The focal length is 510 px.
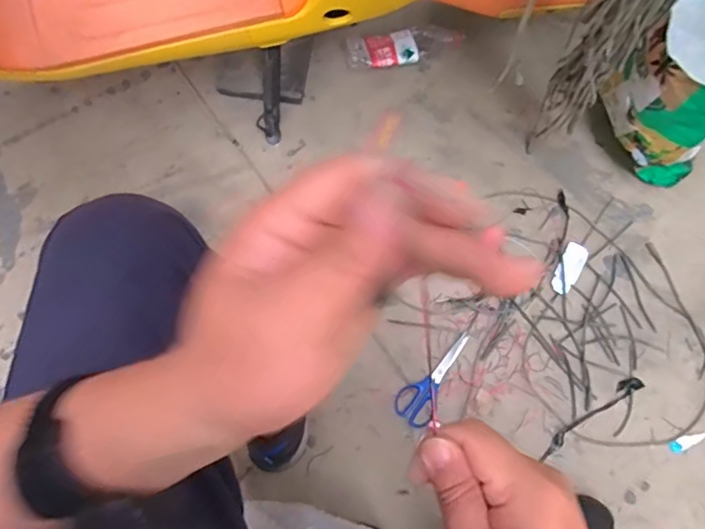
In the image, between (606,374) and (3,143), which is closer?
(606,374)

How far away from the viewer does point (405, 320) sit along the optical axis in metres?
0.814

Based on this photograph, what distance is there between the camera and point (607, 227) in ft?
2.903

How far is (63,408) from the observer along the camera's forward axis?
8.42 inches

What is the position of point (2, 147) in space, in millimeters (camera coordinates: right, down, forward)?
(-629, -211, 921)

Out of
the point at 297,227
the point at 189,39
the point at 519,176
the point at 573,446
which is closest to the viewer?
the point at 297,227

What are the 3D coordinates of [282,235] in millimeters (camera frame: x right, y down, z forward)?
(-23, -10, 171)

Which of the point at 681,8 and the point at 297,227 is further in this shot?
the point at 681,8

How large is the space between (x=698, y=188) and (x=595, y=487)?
1.808 ft

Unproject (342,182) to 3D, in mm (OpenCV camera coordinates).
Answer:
(-3, -27, 170)

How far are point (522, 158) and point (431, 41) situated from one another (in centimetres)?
27.5

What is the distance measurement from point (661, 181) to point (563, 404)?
1.440 ft

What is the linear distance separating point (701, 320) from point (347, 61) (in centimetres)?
76.2

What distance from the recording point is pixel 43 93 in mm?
933

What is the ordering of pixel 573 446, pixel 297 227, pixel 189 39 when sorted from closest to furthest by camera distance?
pixel 297 227 < pixel 189 39 < pixel 573 446

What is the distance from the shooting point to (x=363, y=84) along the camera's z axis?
3.104 ft

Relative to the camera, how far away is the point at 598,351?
0.826 metres

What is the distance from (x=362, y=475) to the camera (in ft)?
2.556

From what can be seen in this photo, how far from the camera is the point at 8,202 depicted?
89.2 centimetres

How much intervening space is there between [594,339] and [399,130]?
0.486 m

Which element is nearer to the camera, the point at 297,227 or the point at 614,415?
the point at 297,227

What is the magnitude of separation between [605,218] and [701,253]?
16.7 cm

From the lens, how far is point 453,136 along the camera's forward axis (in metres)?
0.928
